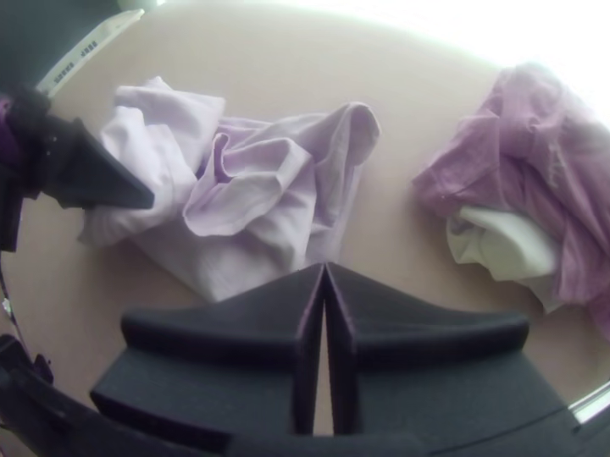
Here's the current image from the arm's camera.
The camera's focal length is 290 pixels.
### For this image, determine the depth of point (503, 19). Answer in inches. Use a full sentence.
Measured from the camera, point (503, 19) is 13.8 inches away.

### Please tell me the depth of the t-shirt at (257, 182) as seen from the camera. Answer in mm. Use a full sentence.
The t-shirt at (257, 182) is at a depth of 206 millimetres.

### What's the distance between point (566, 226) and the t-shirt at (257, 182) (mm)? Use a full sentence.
Point (566, 226) and the t-shirt at (257, 182) sit about 240 millimetres from each other.

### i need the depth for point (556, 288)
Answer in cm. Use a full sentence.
From where the picture was taken, point (556, 288) is about 15.8 centimetres away.

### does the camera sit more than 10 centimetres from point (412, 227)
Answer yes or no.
yes

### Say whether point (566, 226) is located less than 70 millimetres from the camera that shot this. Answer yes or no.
no

